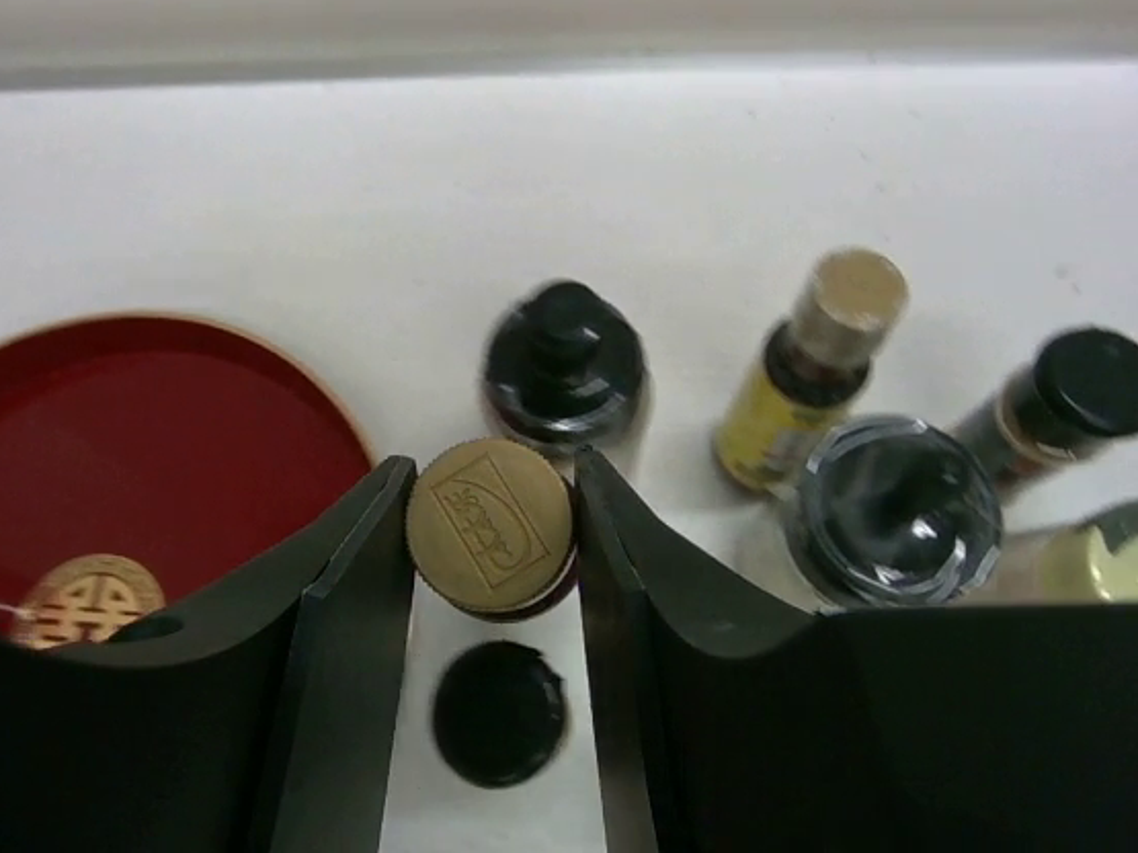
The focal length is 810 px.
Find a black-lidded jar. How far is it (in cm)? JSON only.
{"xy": [1089, 392], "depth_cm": 26.3}
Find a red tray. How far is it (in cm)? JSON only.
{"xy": [160, 448], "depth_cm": 39.2}
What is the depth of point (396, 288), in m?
0.42
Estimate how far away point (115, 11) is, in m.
0.49
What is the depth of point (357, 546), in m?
0.10
